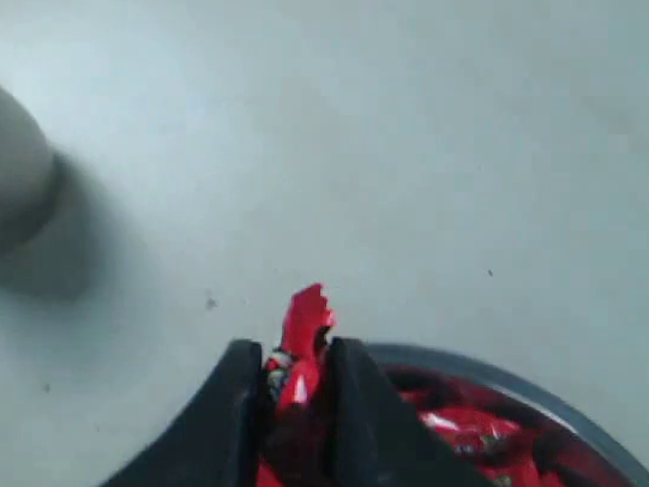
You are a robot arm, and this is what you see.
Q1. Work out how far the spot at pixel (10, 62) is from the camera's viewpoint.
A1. Approximately 28.9 cm.

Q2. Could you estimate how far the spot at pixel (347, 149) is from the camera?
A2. Approximately 27.7 cm.

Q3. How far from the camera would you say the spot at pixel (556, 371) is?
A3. Approximately 25.1 cm.

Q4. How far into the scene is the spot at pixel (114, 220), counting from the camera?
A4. Approximately 26.9 cm.

